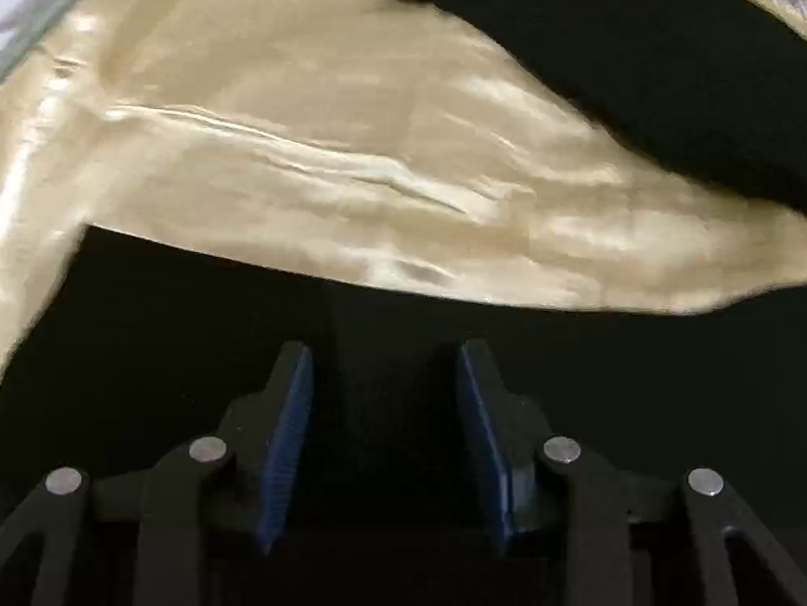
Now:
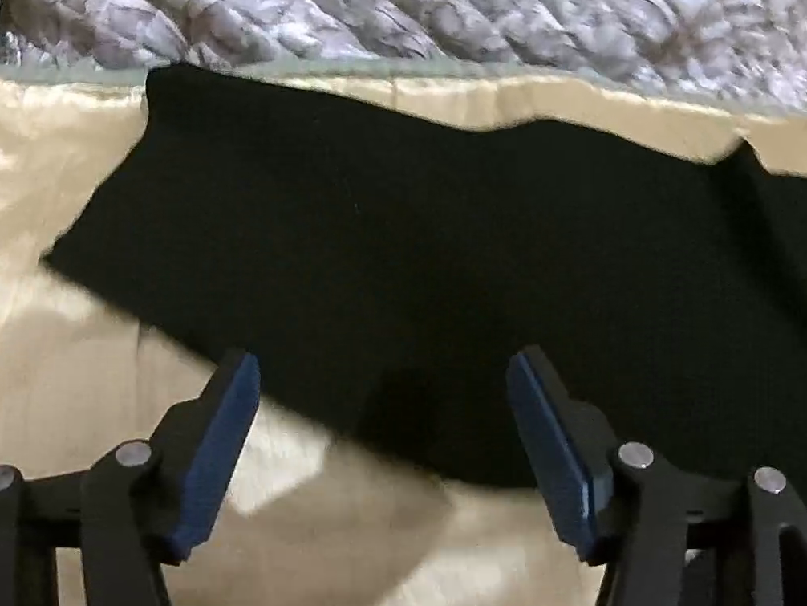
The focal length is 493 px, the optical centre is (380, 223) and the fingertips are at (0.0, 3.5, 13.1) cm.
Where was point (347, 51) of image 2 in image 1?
out of view
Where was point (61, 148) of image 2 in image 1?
out of view
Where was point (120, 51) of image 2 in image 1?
out of view
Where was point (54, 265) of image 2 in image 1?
out of view
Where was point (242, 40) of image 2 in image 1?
out of view
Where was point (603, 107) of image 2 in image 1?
[773, 7]
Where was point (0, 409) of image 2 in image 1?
[270, 50]
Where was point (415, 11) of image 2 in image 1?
out of view
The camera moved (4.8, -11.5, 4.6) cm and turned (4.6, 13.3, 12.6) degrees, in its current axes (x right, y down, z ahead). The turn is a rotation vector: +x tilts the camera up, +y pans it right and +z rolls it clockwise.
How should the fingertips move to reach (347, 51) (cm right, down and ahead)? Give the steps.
In image 1: out of view, so can't triangulate
Depth by eye: about 29.3 cm
Right of the camera: about -2.0 cm
Down from the camera: about -10.7 cm
Offset = (right, down, depth) - fingertips = (-2.0, -10.7, 29.3) - (0.0, 3.5, 13.1) = (-2.0, -14.2, 16.2) cm
Between the fingers? no
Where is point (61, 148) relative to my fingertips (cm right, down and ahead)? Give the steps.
In image 1: out of view, so can't triangulate
Depth by eye: about 21.6 cm
Right of the camera: about -16.6 cm
Down from the camera: about -4.0 cm
Offset = (right, down, depth) - fingertips = (-16.6, -4.0, 21.6) - (0.0, 3.5, 13.1) = (-16.6, -7.5, 8.5) cm
Between the fingers? no
